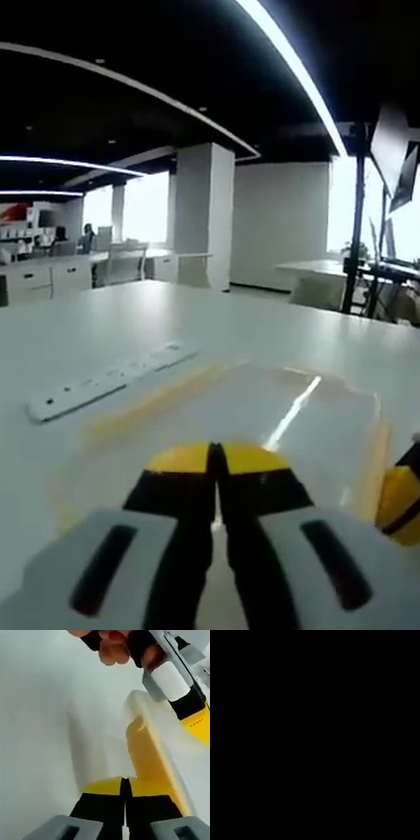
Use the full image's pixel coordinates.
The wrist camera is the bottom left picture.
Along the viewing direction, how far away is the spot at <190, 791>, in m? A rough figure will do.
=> Somewhere near 0.22 metres.
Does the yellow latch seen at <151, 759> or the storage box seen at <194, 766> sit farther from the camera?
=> The storage box is further away.
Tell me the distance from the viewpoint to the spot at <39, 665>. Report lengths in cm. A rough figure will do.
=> I'd say 23 centimetres.
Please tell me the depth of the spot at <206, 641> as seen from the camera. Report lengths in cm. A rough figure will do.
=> The depth is 204 centimetres.
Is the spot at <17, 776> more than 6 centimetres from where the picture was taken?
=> yes
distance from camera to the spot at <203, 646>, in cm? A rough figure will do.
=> Its depth is about 210 centimetres.
